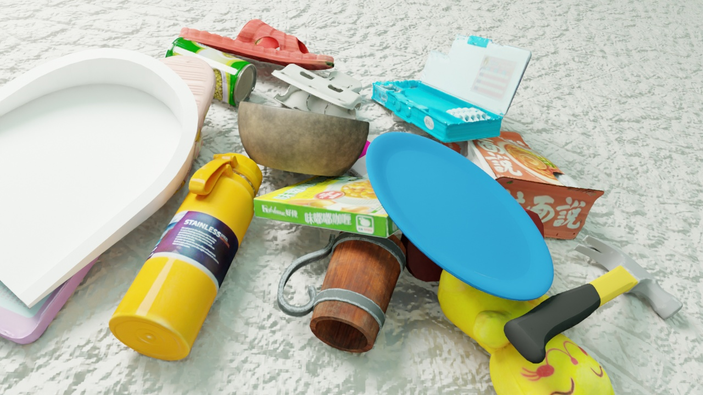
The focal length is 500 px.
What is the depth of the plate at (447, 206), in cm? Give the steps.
Edges: (370, 143), (549, 288)
Actual size across the line of sight ≈ 23.4 cm
Size in the image = √((549 - 370)² + (288 - 143)²) = 230 px
Distance from the camera = focal length × actual size / size in the image = 500 × 23.4 / 230 = 50.9 cm
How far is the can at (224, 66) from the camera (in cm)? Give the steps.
Edges: (165, 53), (253, 88)
Actual size across the line of sight ≈ 13.9 cm
Size in the image = √((253 - 165)² + (88 - 53)²) = 95 px
Distance from the camera = focal length × actual size / size in the image = 500 × 13.9 / 95 = 73.2 cm
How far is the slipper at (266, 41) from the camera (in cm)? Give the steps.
Edges: (183, 27), (334, 67)
Actual size across the line of sight ≈ 24.5 cm
Size in the image = √((334 - 183)² + (67 - 27)²) = 156 px
Distance from the camera = focal length × actual size / size in the image = 500 × 24.5 / 156 = 78.5 cm
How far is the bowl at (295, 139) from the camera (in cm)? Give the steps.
Edges: (238, 131), (362, 152)
Actual size across the line of sight ≈ 15.6 cm
Size in the image = √((362 - 238)² + (152 - 131)²) = 126 px
Distance from the camera = focal length × actual size / size in the image = 500 × 15.6 / 126 = 61.9 cm
